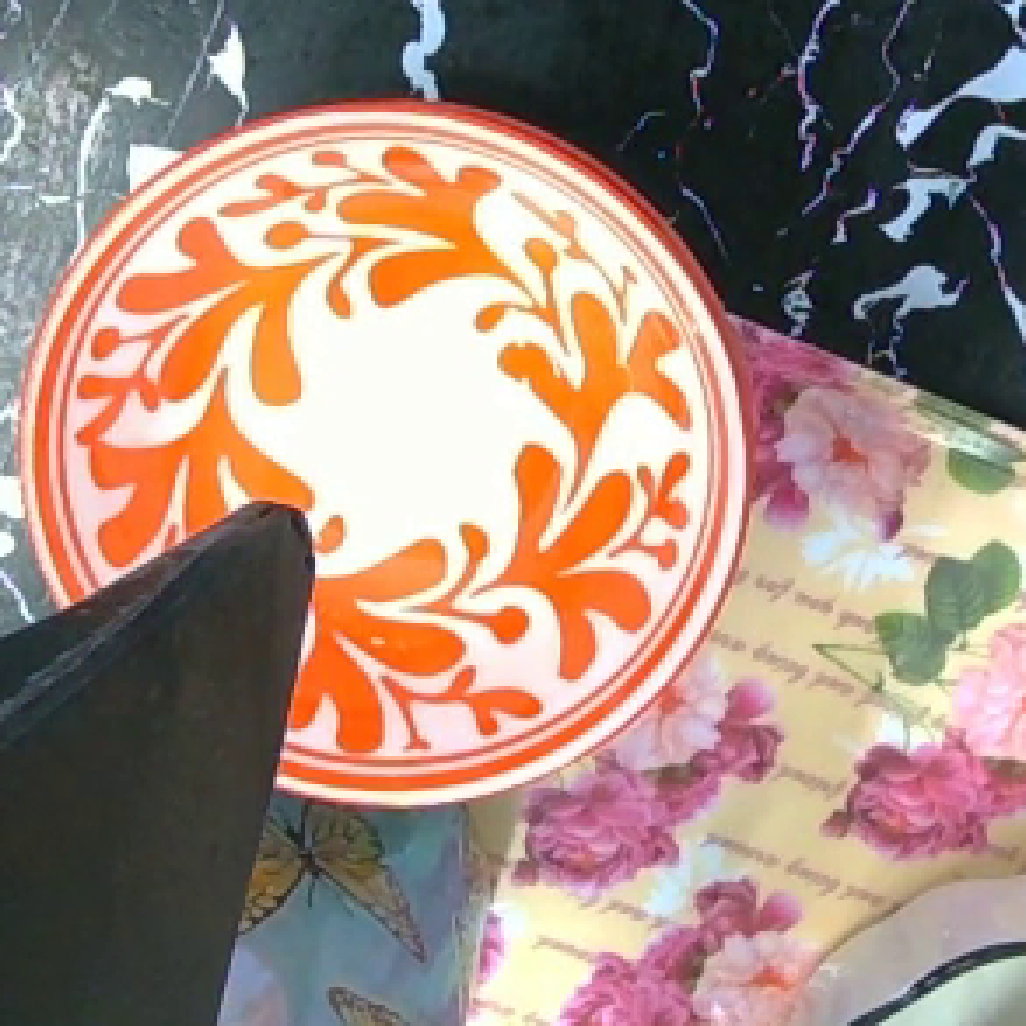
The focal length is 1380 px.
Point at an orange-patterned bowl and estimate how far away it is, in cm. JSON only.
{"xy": [407, 323], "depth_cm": 25.6}
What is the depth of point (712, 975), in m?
0.312
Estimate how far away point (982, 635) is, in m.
0.301
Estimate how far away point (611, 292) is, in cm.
24.2
